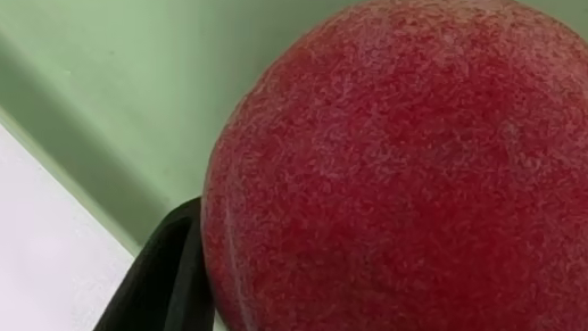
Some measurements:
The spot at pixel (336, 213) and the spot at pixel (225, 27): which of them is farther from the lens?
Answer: Checking the spot at pixel (336, 213) against the spot at pixel (225, 27), the farther from the camera turns out to be the spot at pixel (225, 27).
